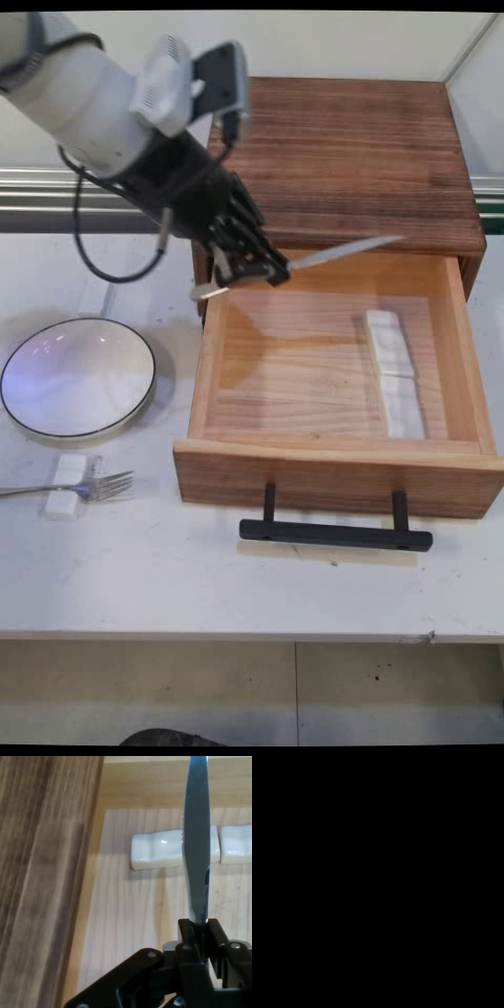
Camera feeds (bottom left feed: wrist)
Question: From where the camera stands, is the blade at (197, 850) or the spot at pixel (179, 764) closer? Reply in plain English.
Answer: Should be the blade at (197, 850).

Question: Depth check: is the spot at pixel (159, 998) in front of the spot at pixel (130, 923) from the camera's point of view? Reply YES or NO.
Answer: YES.

Question: Of the spot at pixel (154, 898) and the spot at pixel (89, 840), which has the smaller depth? Reply in plain English.
Answer: The spot at pixel (89, 840), it seems.

Question: Checking: how far is the spot at pixel (74, 907) from my camera right now? Reply in plain English.
Answer: Roughly 28.3 centimetres from the viewpoint.

Question: In this picture, how far from the camera is the spot at pixel (237, 928)? Reply in plain English.
Answer: Somewhere near 34.6 centimetres.

